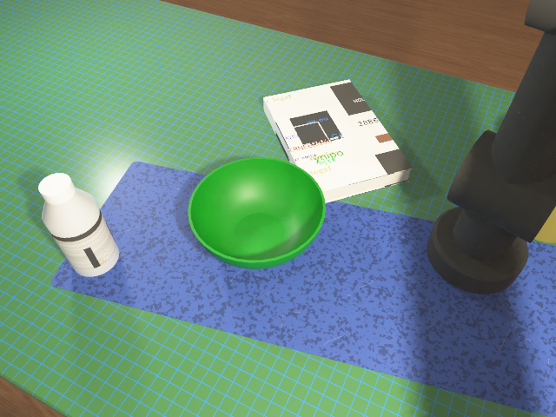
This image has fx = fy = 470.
Is the bowl @ (256, 212) or the bottle @ (77, 226) the nearer one? -> The bottle
how far away is the book @ (336, 140) from the camera in this shot -> About 63.9 cm
between pixel (413, 16) and pixel (102, 251) which is further from camera -> Pixel (413, 16)
